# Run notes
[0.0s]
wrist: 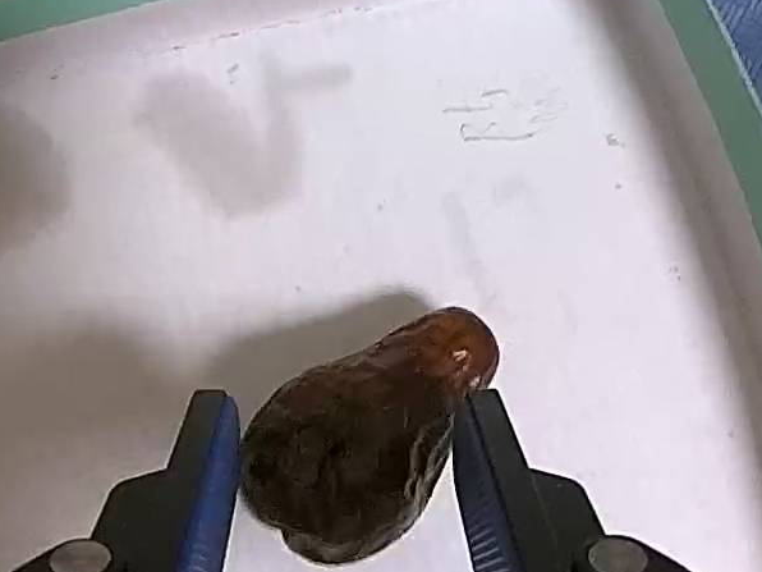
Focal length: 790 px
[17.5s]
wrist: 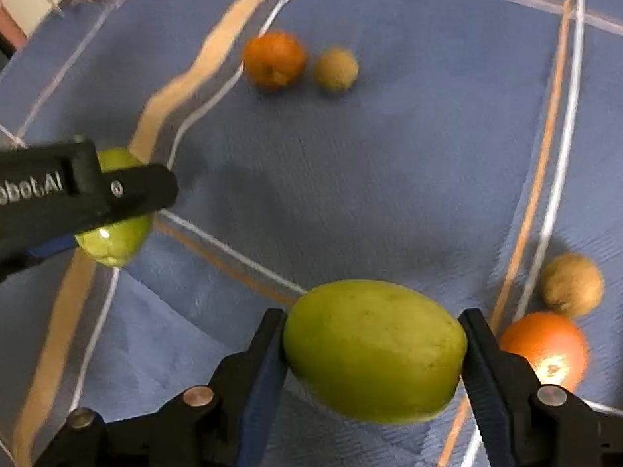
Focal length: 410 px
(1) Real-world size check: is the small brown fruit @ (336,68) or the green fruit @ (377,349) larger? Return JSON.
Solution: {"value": "green fruit"}
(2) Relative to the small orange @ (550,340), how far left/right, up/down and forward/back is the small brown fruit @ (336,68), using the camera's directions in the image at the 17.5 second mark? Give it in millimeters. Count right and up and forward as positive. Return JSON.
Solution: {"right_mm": -81, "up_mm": 122, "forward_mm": 81}
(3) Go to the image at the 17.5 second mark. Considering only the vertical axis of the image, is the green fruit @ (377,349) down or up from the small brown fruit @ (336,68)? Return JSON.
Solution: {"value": "down"}
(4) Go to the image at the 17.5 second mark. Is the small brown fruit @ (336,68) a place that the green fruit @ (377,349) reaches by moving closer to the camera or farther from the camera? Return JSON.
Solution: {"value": "farther"}
